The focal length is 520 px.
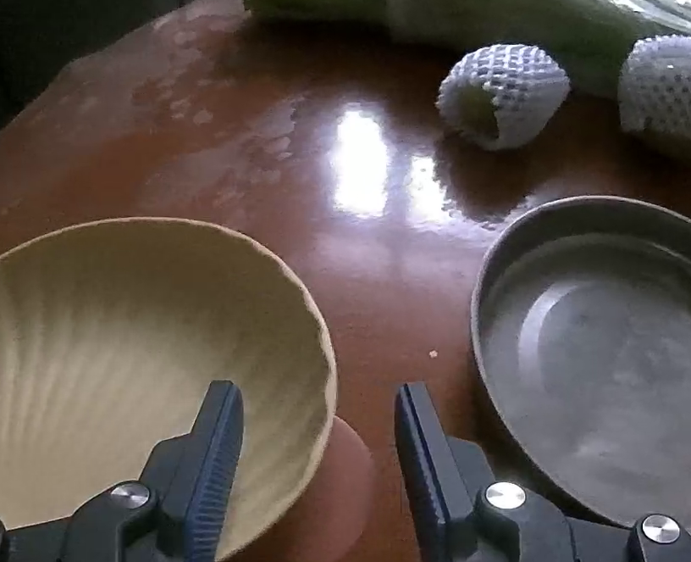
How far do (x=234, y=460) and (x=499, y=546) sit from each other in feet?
0.189

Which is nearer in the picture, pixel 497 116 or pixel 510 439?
pixel 510 439

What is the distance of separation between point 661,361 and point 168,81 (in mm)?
325

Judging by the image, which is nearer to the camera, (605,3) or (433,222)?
(433,222)

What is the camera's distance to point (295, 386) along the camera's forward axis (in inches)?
5.55

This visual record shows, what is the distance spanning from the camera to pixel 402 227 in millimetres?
218

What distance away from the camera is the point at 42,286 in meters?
0.167

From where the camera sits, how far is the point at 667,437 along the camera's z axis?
146 mm

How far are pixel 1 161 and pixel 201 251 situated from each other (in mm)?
199

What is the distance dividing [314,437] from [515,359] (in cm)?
7.9

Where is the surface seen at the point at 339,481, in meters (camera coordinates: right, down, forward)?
(-0.001, 0.059, 0.146)

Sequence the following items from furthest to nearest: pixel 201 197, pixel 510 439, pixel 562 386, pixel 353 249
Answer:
pixel 201 197, pixel 353 249, pixel 562 386, pixel 510 439

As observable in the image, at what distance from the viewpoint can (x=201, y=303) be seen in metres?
0.169

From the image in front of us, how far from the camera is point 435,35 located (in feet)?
1.027

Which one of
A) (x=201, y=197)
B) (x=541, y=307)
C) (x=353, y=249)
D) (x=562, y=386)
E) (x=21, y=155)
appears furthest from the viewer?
(x=21, y=155)

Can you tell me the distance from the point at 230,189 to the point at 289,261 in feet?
0.188

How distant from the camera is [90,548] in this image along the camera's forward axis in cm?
6.3

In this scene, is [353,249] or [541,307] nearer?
[541,307]

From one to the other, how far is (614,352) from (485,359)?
0.051m

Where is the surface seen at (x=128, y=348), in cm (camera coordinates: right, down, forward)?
(-7.3, 2.3, 16.4)

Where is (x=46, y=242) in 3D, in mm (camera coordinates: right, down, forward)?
(-110, -13, 170)

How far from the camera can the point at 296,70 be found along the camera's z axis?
0.321 meters

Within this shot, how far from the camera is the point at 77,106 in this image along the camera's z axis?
1.011 ft
